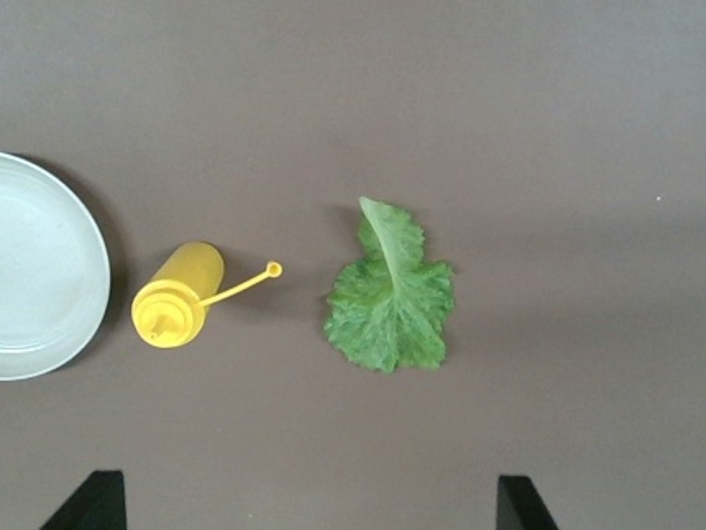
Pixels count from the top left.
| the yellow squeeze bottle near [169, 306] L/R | left |
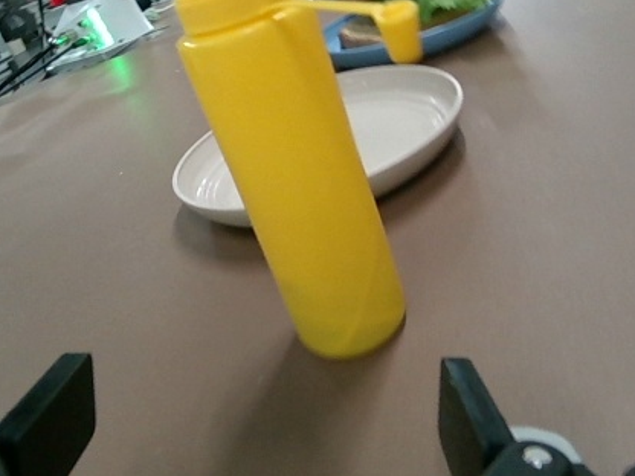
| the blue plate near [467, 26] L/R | right |
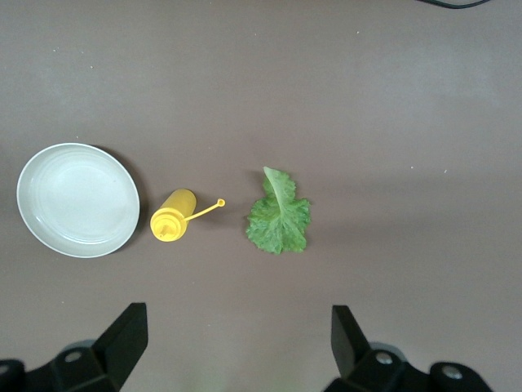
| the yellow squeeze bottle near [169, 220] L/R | left |
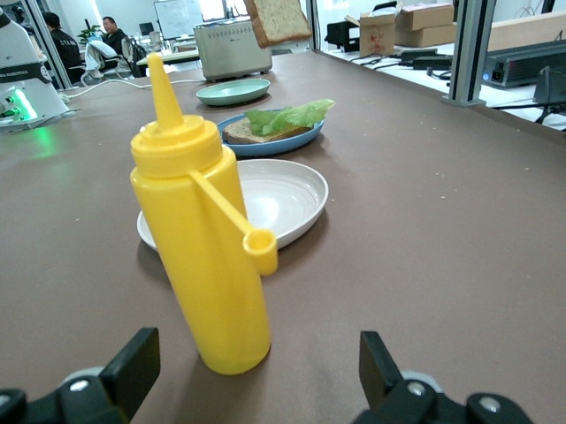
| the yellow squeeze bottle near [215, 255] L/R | left |
